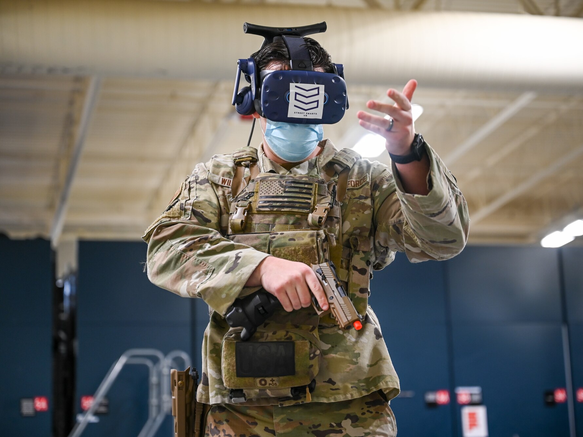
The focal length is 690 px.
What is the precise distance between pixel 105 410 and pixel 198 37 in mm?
3413

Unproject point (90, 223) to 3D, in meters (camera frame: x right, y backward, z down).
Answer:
(-4.31, -14.82, 0.11)

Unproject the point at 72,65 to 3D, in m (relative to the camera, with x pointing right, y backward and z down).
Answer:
(-1.46, -4.60, -1.02)

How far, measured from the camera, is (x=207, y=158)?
430 inches

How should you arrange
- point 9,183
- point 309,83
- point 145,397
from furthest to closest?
point 9,183
point 145,397
point 309,83

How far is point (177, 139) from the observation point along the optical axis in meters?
11.2

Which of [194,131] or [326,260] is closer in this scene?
[326,260]

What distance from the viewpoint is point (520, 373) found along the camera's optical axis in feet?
22.6

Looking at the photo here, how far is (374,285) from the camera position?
261 inches

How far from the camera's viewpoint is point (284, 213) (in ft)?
4.73

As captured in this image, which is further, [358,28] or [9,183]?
[9,183]

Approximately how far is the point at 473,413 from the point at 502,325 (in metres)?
0.96

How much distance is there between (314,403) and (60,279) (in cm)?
693

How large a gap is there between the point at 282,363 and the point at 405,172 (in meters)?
0.44

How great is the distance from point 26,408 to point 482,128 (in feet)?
25.1

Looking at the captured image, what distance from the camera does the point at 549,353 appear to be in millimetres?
7036

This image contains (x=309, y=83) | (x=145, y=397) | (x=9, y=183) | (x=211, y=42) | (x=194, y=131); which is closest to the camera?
(x=309, y=83)

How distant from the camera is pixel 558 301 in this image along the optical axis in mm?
7198

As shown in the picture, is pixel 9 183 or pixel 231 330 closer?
pixel 231 330

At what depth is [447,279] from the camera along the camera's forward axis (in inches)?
274

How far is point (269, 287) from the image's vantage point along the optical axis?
4.07ft

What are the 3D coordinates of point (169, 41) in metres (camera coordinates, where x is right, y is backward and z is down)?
(-0.82, -4.65, -1.20)

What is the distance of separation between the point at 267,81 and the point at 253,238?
0.32m
